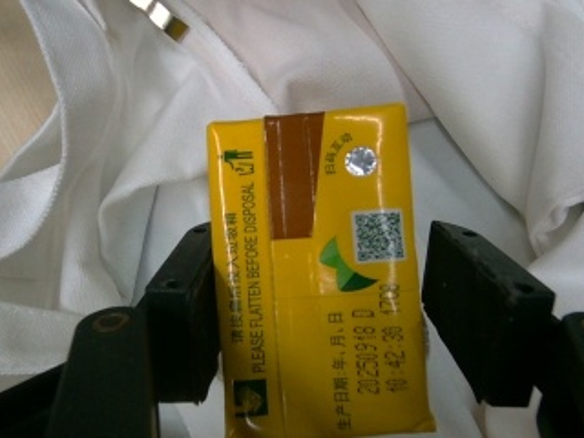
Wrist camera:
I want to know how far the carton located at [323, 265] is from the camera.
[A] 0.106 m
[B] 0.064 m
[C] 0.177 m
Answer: B
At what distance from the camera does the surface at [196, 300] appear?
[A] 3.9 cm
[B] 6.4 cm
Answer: B
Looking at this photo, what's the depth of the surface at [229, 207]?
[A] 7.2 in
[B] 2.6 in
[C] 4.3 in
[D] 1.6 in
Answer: B
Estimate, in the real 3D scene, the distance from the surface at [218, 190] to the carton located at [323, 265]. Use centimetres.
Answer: 2.1 cm.
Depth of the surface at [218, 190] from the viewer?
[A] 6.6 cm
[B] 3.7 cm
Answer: A
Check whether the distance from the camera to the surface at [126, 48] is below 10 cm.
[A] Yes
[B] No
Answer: B
